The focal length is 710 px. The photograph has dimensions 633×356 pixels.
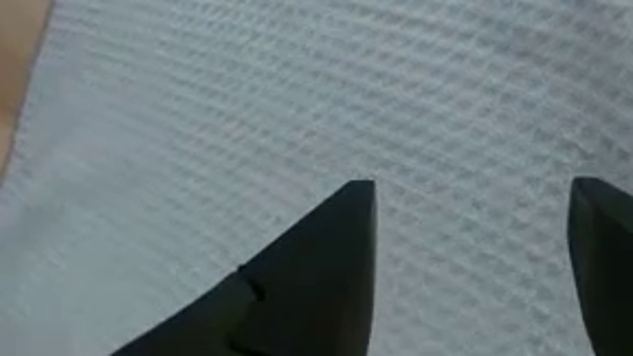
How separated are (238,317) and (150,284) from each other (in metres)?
0.253

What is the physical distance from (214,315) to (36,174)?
0.341 meters

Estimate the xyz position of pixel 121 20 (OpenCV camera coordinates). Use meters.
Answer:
(-0.091, -0.076, 0.350)

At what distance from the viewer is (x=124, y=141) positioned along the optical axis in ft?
1.104

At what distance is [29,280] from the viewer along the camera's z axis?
0.376 m

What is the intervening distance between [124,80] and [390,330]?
18.3cm

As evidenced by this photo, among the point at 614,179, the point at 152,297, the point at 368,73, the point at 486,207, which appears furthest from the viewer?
the point at 152,297

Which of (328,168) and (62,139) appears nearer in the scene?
(328,168)

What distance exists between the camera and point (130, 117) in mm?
336

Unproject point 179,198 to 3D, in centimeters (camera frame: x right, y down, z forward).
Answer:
(-5.5, 0.8, 30.7)

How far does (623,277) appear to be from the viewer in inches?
3.28

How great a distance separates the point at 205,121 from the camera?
30.1 cm

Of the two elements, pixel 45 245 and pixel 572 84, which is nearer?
pixel 572 84

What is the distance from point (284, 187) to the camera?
267 millimetres

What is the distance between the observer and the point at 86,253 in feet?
1.135

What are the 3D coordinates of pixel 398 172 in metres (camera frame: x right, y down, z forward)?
(0.027, -0.002, 0.233)

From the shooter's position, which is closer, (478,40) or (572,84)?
(572,84)

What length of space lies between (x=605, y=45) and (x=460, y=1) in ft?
0.177

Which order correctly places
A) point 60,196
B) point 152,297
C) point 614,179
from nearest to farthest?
1. point 614,179
2. point 152,297
3. point 60,196

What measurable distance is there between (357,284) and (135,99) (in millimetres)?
265

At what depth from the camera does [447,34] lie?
0.225 meters

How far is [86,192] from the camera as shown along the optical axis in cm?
35.2

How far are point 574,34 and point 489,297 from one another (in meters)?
0.080
